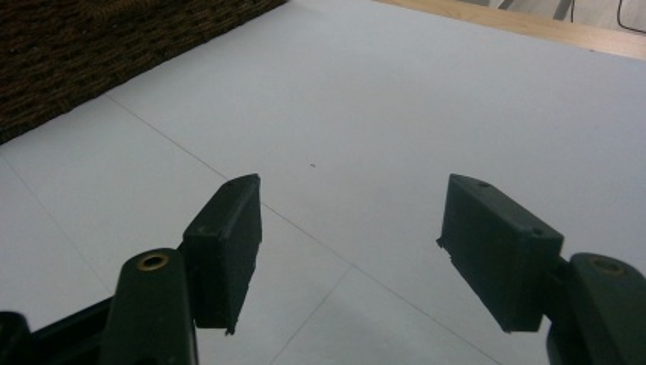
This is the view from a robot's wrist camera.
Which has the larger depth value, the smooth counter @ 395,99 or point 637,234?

smooth counter @ 395,99

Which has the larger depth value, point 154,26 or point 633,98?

point 154,26

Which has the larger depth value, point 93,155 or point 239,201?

point 93,155

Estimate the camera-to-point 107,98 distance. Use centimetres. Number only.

30

